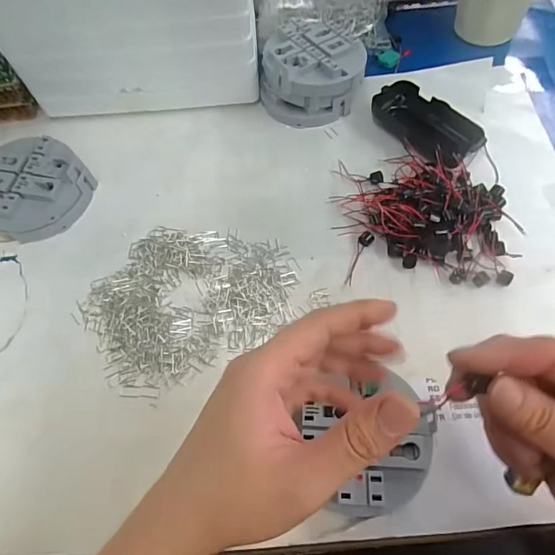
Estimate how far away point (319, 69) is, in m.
0.422
